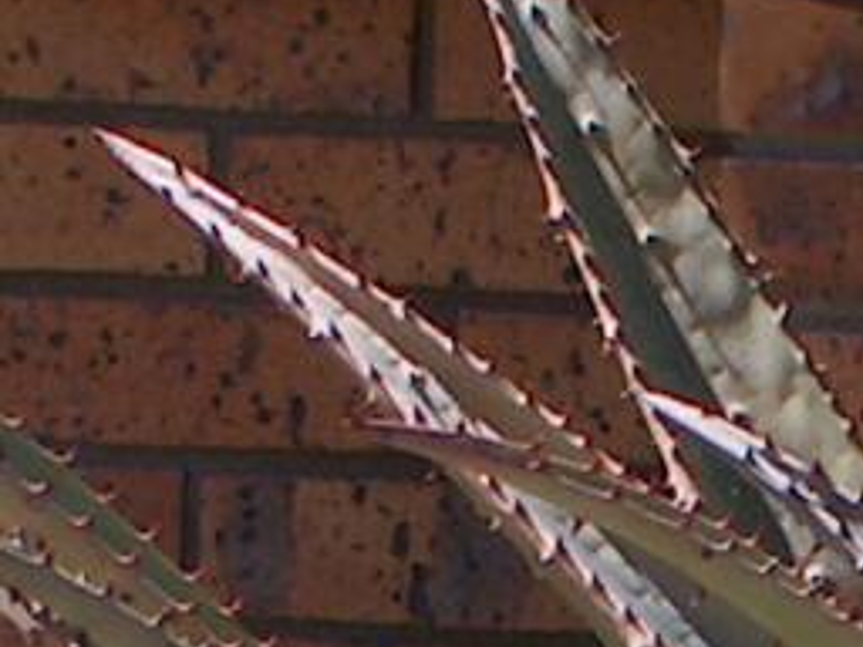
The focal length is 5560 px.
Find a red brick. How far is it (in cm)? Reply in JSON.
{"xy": [369, 554], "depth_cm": 300.8}
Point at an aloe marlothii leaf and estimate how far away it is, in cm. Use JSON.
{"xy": [581, 577], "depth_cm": 240.6}
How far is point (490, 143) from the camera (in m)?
3.000
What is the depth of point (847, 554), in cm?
243.7
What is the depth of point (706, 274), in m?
2.577
